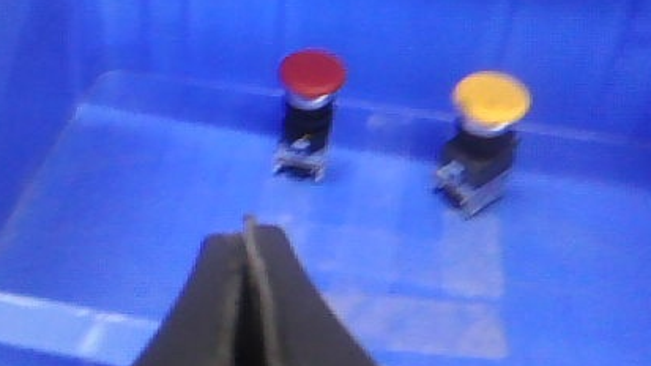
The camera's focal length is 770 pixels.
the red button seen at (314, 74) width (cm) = 3.7
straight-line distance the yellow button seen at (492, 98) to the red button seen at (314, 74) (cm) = 9.6
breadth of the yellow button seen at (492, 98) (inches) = 1.5
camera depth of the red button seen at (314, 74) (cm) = 43.9
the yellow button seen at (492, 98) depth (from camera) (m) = 0.418
